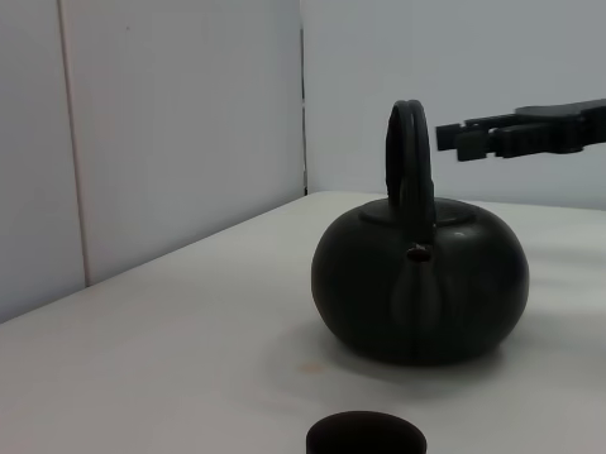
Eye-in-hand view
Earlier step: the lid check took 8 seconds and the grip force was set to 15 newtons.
<question>I want to know how far the handle at pixel (410, 165) is from the camera. Answer in a sentence.</question>
<answer>I'd say 43.5 cm.</answer>
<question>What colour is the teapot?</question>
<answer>The teapot is black.</answer>
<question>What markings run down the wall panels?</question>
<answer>Thin vertical seams</answer>
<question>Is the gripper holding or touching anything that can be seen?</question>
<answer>No, nothing can be seen being held or touched by the gripper.</answer>
<question>farther from camera: the point at (547, 300) than the teapot at pixel (419, 278)?</question>
<answer>yep</answer>
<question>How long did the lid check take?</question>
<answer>The lid check took 8 seconds.</answer>
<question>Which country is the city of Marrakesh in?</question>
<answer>Marrakesh is in Morocco.</answer>
<question>Estimate depth: the point at (423, 233). Tell me briefly.</question>
<answer>Close to 43.7 cm.</answer>
